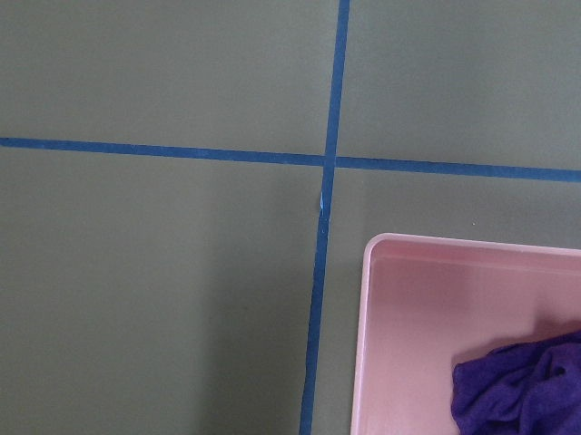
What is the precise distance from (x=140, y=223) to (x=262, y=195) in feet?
0.396

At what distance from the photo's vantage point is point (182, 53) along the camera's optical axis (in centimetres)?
41.5

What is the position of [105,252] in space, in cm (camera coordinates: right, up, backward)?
(-17.7, -3.5, -39.9)

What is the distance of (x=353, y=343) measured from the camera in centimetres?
35.8

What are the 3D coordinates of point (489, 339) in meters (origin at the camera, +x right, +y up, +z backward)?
(0.161, -0.101, -0.341)

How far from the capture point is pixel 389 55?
38.6cm

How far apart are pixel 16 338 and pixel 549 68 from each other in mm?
547

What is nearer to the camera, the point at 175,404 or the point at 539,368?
the point at 539,368

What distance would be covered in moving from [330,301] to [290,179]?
0.115 meters

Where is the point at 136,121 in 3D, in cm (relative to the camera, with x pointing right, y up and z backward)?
(-15.2, 9.3, -41.3)

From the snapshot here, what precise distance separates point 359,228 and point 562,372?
0.181 m

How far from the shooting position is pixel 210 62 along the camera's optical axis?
0.410 metres

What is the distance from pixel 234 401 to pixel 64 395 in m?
0.161

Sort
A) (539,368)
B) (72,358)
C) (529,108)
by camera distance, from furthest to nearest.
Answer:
1. (72,358)
2. (529,108)
3. (539,368)

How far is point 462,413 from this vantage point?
32.9cm

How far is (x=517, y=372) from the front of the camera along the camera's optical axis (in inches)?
12.67

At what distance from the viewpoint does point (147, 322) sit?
0.384 metres

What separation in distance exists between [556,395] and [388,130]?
0.242 m

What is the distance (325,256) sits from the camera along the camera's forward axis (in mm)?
371

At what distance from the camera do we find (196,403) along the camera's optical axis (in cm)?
36.9

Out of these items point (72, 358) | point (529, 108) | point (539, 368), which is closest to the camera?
point (539, 368)

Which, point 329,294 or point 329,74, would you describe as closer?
point 329,294
